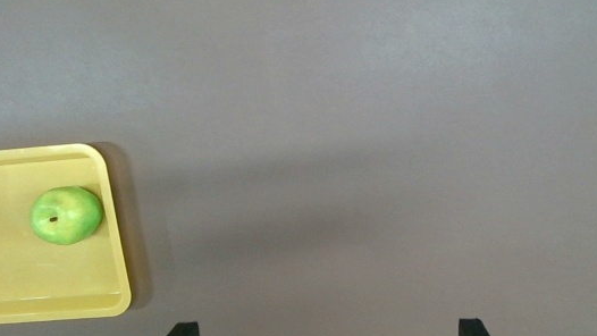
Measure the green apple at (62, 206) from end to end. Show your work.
Real size: about 8.0 cm
Edges: (53, 188), (79, 241)
Apparent size = sqrt((79 - 53)^2 + (241 - 188)^2) = 59 px
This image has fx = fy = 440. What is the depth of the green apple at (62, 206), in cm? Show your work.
Distance = focal length * real size / apparent size = 440 * 8.0 / 59 = 59.7 cm
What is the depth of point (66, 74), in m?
0.621
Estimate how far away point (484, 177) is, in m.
0.613
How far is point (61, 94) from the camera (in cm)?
62.8
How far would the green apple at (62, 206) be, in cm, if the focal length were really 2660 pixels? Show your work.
Distance = focal length * real size / apparent size = 2660 * 8.0 / 59 = 360.7 cm
